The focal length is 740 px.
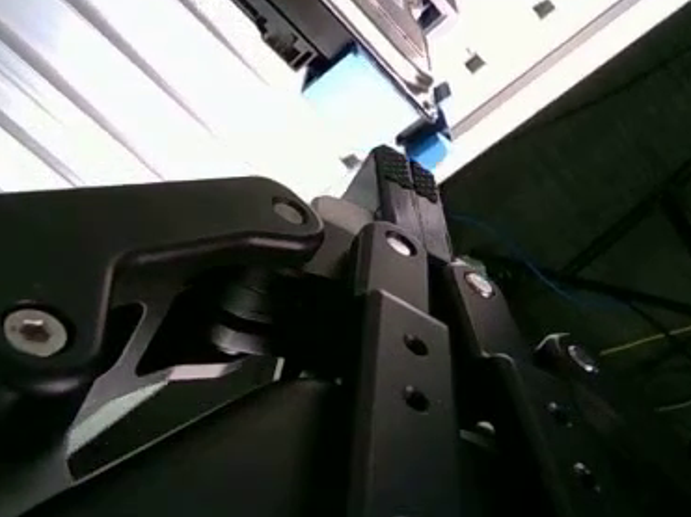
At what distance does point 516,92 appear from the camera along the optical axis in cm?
35.9

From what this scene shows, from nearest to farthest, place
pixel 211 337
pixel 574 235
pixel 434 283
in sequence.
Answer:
pixel 211 337 < pixel 434 283 < pixel 574 235

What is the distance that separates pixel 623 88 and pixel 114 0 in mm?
1051

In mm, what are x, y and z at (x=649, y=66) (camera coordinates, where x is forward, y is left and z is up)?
(1190, -494, 314)

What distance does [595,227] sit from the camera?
1.359 m

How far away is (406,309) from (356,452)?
1.28 inches

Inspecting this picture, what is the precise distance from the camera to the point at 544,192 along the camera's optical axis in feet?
4.356

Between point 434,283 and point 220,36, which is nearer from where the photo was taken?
point 434,283

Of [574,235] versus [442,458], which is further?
[574,235]

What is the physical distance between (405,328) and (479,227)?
1301 millimetres

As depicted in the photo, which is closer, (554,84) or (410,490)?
(410,490)

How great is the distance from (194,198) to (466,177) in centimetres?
124.6

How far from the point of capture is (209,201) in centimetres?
10.7

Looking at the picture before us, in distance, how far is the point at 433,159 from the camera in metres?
0.200

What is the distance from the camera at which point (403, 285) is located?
11.3 cm

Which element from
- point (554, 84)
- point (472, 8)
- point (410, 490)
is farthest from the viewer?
point (554, 84)

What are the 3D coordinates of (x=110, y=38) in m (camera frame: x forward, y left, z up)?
(0.352, 0.113, 0.107)

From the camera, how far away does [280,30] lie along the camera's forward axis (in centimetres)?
19.1

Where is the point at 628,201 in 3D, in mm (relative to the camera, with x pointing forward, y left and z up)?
(1325, -510, 103)

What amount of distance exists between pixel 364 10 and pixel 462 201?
3.847 feet

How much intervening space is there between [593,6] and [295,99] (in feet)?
0.483

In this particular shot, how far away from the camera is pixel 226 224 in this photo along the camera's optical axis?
0.342ft

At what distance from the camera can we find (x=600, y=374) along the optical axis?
119mm
